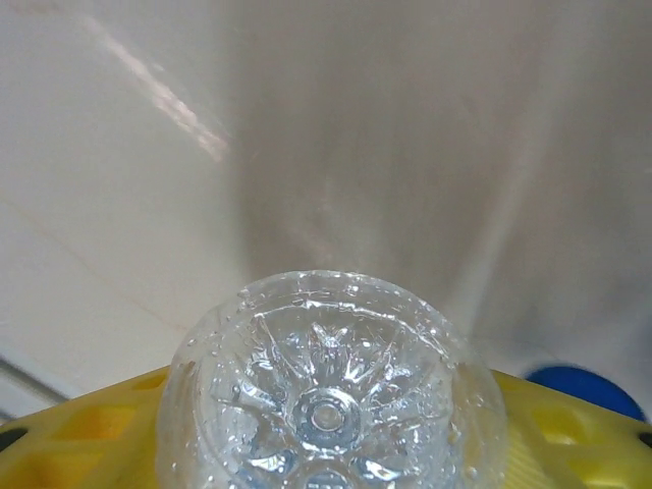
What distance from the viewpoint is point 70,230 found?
4.55 inches

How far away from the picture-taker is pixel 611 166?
0.10 m

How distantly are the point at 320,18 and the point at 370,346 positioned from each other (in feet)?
0.23

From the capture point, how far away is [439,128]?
9.5 cm

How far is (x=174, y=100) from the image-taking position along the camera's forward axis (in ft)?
0.31

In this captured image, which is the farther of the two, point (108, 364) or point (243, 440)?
point (108, 364)

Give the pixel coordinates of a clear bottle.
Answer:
(326, 406)

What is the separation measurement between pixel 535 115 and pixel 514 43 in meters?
0.02

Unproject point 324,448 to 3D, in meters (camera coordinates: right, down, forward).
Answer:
(0.000, 0.037, 0.071)

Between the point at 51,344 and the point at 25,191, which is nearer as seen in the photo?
the point at 25,191

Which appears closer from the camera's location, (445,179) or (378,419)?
(378,419)

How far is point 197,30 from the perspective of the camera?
88mm

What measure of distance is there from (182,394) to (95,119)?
71mm

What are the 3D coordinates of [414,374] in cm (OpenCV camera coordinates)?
(1.8, 2.5, 7.8)

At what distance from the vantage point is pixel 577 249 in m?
0.11

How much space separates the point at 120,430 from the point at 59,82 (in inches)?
3.18

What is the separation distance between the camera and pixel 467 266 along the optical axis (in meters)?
0.11

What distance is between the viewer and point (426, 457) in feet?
0.24
